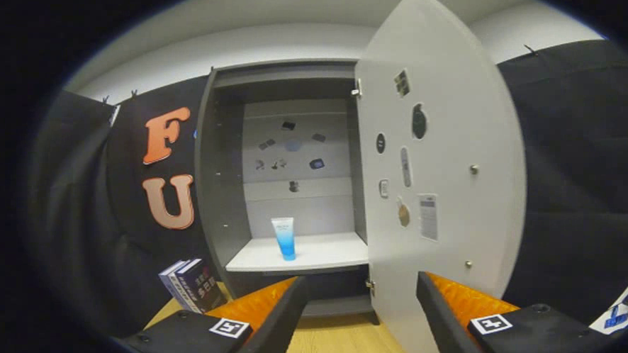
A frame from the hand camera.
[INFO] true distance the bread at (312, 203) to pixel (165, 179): Not in the image.
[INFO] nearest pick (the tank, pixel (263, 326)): Tank not visible.
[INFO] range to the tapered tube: 20.9 in.
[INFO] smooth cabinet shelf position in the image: (322, 253)
